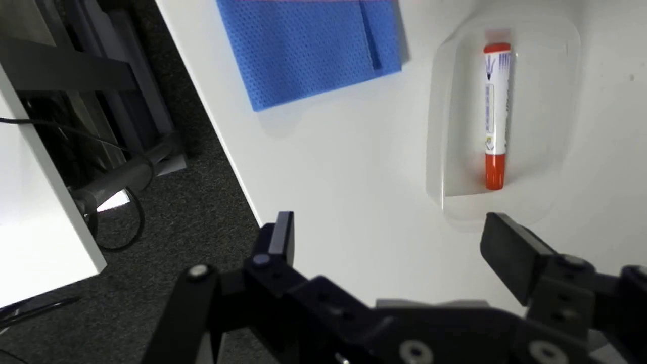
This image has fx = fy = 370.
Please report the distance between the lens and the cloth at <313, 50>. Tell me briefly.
Depth: 0.296 metres.
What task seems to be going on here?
The gripper seems to be either putting something into a container or taking it out.
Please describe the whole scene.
A black gripper reaches over a white table, where a white marker with red ends lies in a clear plastic container. A folded blue cloth sits near the top. On the left, past the table's edge, there is a dark carpeted floor with cables and part of another white surface.
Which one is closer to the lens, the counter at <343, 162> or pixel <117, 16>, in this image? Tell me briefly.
Should be the counter at <343, 162>.
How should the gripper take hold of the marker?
Pinch it gently across its barrel.
